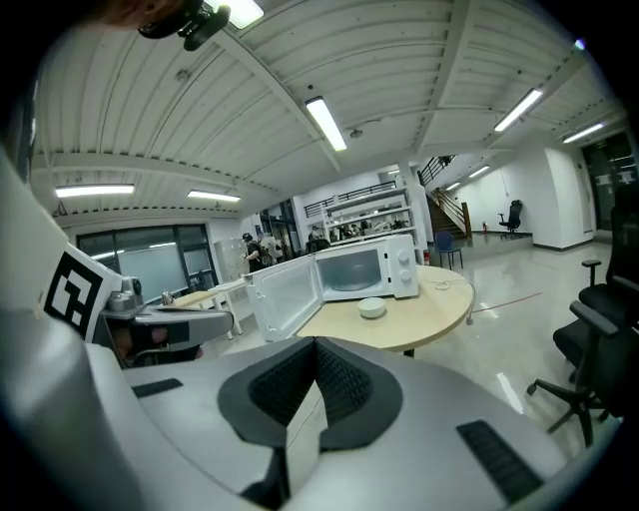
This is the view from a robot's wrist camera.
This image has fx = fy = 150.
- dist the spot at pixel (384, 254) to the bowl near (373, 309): 24.0 cm
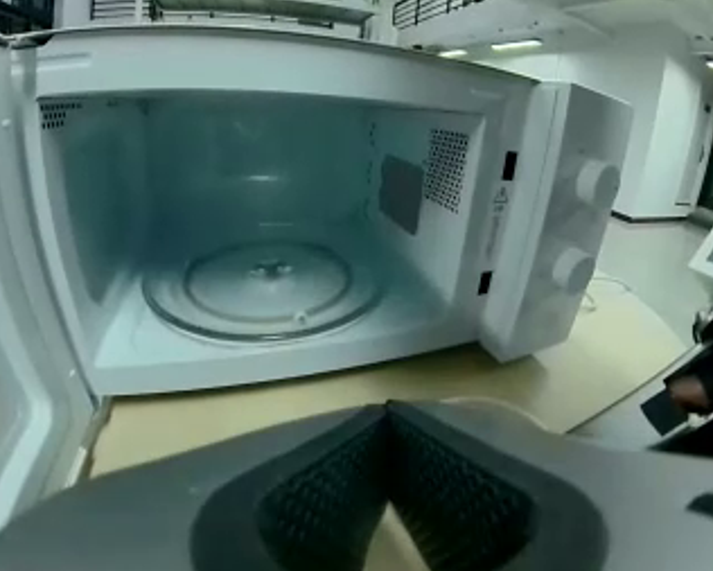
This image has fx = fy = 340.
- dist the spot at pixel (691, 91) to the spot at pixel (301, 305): 622.2 cm
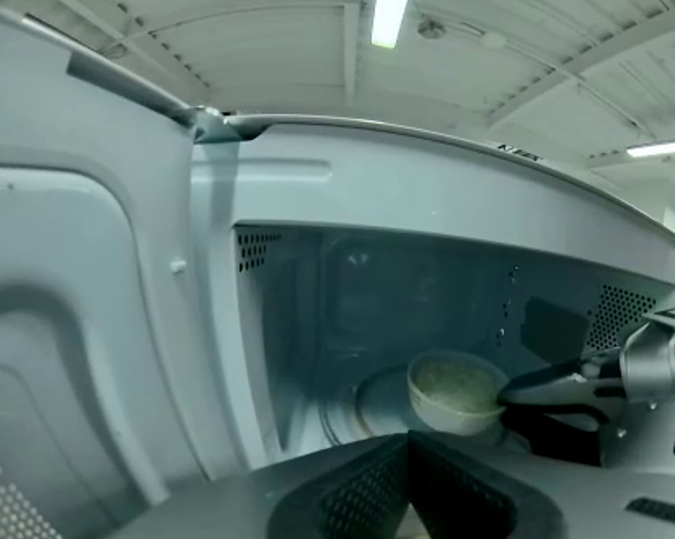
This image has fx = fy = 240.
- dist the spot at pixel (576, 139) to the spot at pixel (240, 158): 439.7 cm
